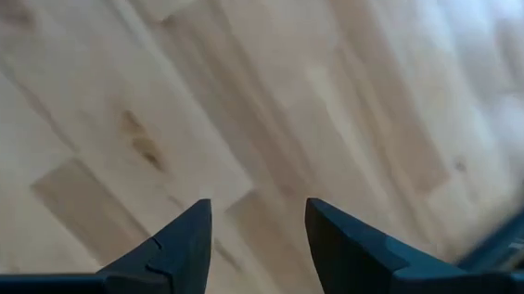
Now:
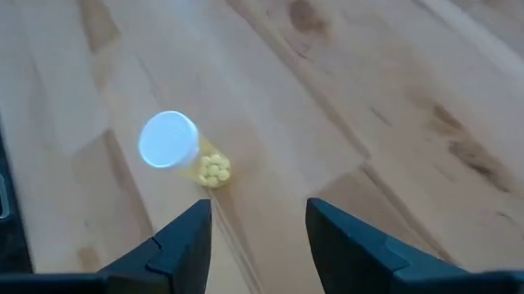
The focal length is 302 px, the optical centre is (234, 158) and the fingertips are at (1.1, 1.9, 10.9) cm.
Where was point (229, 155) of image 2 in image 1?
out of view
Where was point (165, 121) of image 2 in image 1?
out of view
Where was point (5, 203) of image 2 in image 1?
out of view
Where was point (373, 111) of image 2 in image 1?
[78, 111]
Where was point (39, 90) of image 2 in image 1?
out of view
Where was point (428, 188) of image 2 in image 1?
[119, 172]
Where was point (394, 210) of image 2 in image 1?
[98, 190]
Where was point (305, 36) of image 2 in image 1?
[9, 25]
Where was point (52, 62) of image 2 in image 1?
out of view
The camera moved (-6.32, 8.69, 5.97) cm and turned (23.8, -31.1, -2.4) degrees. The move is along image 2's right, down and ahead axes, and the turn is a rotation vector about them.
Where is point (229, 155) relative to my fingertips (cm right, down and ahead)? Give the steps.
In image 1: out of view, so can't triangulate
Depth by eye ~ 18.6 cm
Right of the camera = (x - centre x) * depth / focal length = (229 - 234) * 18.6 / 302 = -0.3 cm
Down from the camera = (y - centre y) * depth / focal length = (155 - 158) * 18.6 / 302 = -0.2 cm
From the fingertips = (right, down, depth) - fingertips = (-0.3, -0.2, 18.6) - (1.1, 1.9, 10.9) = (-1.4, -2.1, 7.7) cm
Would closing now pinch that exact spot? no
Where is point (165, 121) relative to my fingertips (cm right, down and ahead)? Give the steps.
In image 1: out of view, so can't triangulate
Depth by eye ~ 13.2 cm
Right of the camera = (x - centre x) * depth / focal length = (165 - 234) * 13.2 / 302 = -3.0 cm
Down from the camera = (y - centre y) * depth / focal length = (121 - 158) * 13.2 / 302 = -1.6 cm
From the fingertips = (right, down, depth) - fingertips = (-3.0, -1.6, 13.2) - (1.1, 1.9, 10.9) = (-4.1, -3.5, 2.3) cm
Would closing now pinch that exact spot? no
